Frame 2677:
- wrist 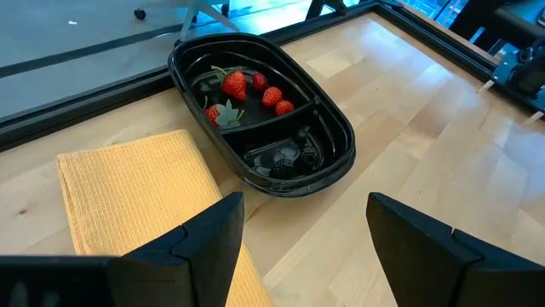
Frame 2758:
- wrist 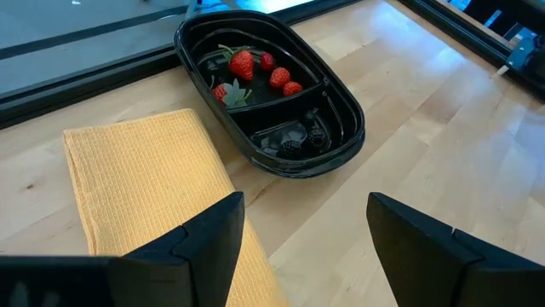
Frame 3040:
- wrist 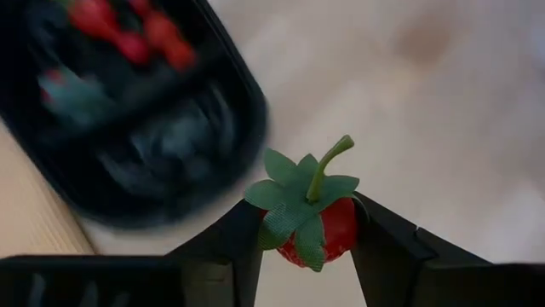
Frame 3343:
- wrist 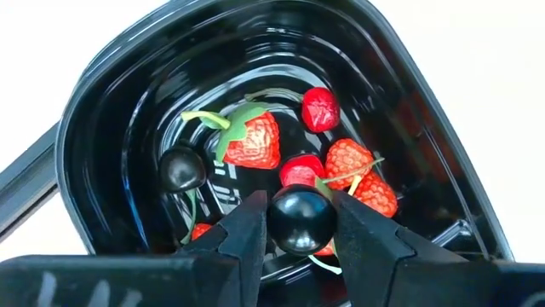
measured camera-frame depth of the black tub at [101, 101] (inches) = 4.4
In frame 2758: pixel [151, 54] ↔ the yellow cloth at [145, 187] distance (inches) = 6.9
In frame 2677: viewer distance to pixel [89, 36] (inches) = 64.1
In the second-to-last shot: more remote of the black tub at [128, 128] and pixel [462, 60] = pixel [462, 60]
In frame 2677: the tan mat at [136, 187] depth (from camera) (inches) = 9.0
